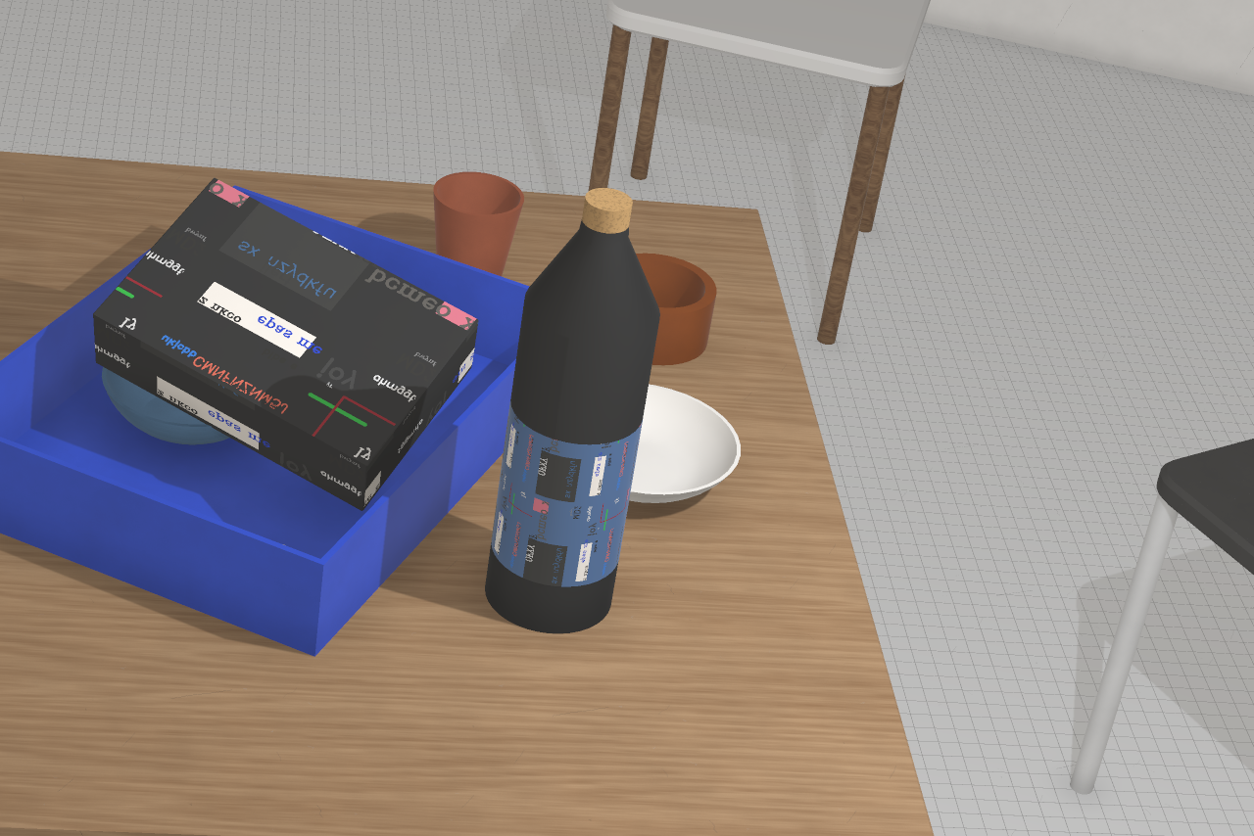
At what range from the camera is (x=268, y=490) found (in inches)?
73.43

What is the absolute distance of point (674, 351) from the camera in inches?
82.00

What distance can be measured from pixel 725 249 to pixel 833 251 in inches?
77.67

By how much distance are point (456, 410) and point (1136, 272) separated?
8.249 feet

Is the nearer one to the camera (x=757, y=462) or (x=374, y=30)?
(x=757, y=462)

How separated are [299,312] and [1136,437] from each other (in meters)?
2.25

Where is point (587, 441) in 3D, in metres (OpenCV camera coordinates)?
(-0.026, 0.015, 1.694)

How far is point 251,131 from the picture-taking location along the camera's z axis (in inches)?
168.45

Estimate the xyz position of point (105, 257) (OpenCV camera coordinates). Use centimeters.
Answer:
(-41.7, -12.8, 210.6)

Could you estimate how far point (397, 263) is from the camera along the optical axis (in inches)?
80.58

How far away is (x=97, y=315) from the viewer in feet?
5.99

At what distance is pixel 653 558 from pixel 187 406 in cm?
34.6

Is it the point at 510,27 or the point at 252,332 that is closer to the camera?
the point at 252,332

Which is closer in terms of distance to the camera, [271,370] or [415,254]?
[271,370]

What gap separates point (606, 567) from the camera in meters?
1.77

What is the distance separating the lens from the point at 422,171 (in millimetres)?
4245

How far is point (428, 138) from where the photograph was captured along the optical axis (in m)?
4.34
